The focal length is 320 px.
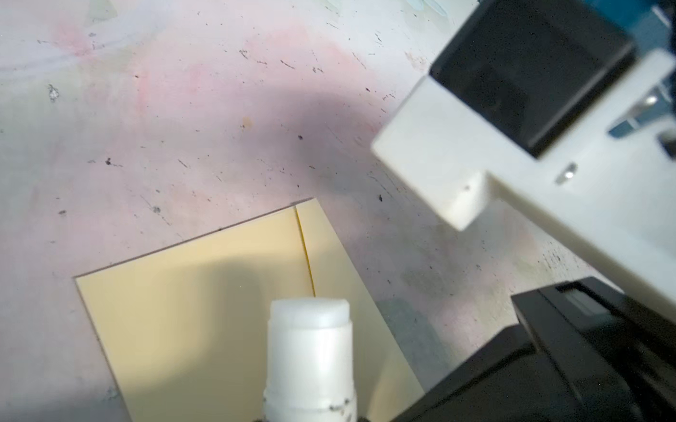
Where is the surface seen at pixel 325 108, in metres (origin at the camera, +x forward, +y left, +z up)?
(0.224, 0.010, 0.062)

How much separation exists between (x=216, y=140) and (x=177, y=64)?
1.92 inches

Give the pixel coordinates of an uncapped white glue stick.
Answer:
(310,356)

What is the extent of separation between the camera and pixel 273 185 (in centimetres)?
16.6

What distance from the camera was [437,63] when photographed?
0.267ft

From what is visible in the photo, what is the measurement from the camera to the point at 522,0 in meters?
0.076

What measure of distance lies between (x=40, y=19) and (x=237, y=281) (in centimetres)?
14.5

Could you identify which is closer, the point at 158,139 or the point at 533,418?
the point at 533,418

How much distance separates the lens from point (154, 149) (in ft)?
0.462

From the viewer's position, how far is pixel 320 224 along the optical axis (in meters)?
0.169

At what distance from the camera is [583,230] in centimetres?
7.0

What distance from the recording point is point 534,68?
0.074m

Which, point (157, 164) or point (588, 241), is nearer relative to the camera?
point (588, 241)

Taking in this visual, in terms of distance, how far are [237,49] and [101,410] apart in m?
0.192

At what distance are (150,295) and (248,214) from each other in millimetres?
55

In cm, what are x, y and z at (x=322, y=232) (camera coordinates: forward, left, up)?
(16.7, 0.9, -1.1)

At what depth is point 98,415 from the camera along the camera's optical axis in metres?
0.085
